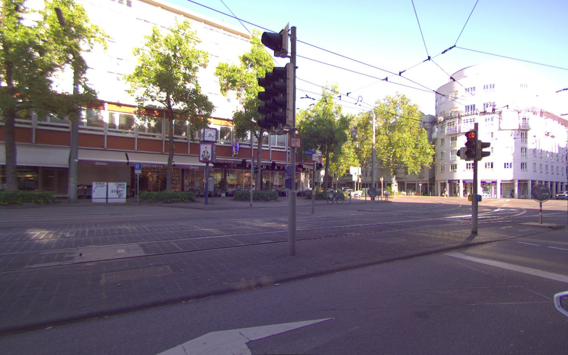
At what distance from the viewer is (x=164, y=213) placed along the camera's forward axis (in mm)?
13657

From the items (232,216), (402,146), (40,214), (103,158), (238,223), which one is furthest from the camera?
(402,146)

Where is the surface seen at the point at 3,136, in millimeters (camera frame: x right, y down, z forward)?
(-17097, -2487, 17610)

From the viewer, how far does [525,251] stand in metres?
6.61

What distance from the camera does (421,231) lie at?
8.48 m

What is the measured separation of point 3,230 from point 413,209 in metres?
17.5

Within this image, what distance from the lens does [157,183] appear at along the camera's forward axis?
94.4ft

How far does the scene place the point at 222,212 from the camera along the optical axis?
560 inches

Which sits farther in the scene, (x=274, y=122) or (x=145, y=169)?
(x=145, y=169)

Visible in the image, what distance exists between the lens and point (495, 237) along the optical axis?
8147 mm

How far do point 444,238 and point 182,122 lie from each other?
25.5 meters

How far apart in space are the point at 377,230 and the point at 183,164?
813 inches

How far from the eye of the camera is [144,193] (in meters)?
21.5

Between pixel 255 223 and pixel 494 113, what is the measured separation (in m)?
62.4

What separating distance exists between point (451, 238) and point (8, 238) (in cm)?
1042

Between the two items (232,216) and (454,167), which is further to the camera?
(454,167)

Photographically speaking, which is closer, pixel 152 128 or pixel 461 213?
pixel 461 213

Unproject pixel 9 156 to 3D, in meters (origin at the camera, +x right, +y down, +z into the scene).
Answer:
(-16.98, -1.35, 17.88)

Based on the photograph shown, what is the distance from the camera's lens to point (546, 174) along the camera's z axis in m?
60.4

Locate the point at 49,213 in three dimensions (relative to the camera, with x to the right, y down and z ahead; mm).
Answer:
(-10842, 1492, 13352)

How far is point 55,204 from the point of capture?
16.9 m

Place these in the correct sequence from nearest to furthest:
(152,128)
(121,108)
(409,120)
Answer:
(121,108) → (152,128) → (409,120)

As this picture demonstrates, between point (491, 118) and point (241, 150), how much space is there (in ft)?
167
